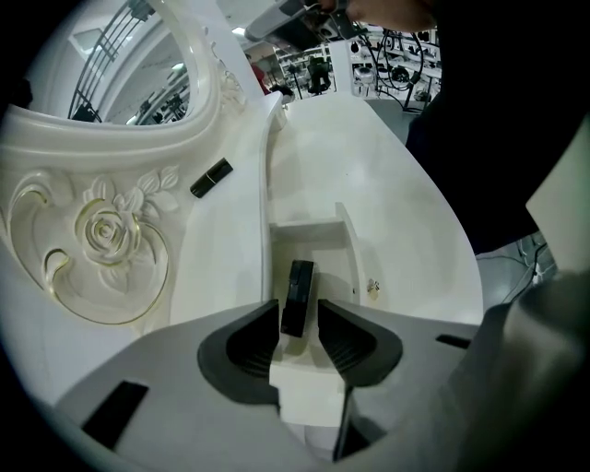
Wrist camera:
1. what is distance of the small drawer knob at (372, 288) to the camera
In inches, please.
Approximately 4.8 inches.
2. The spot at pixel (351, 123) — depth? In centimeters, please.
Approximately 30.6 centimeters.
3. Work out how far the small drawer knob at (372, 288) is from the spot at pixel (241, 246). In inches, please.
Approximately 5.5 inches.
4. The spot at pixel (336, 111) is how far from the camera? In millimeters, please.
Approximately 359 millimeters.
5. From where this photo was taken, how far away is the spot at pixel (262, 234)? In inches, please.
Approximately 5.4 inches.
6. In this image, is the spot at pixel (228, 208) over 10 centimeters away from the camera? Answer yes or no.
Yes.
